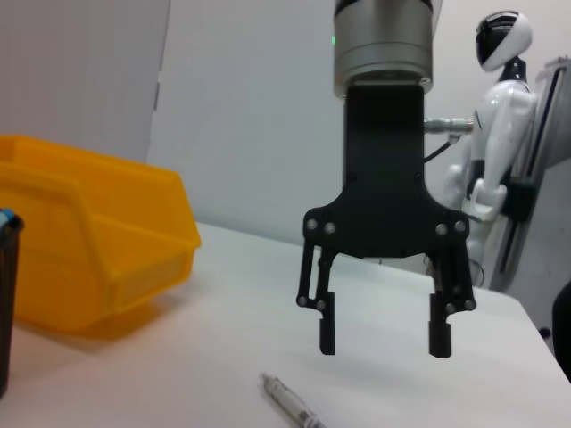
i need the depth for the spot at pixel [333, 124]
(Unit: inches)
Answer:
Approximately 31.5 in
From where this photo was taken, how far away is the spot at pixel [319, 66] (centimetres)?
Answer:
Approximately 79.7 cm
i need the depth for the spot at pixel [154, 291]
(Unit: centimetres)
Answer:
Approximately 44.8 cm
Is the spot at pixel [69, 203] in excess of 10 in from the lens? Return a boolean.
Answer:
True
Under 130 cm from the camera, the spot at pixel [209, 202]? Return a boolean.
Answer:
True
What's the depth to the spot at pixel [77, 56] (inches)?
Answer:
Approximately 26.2 in
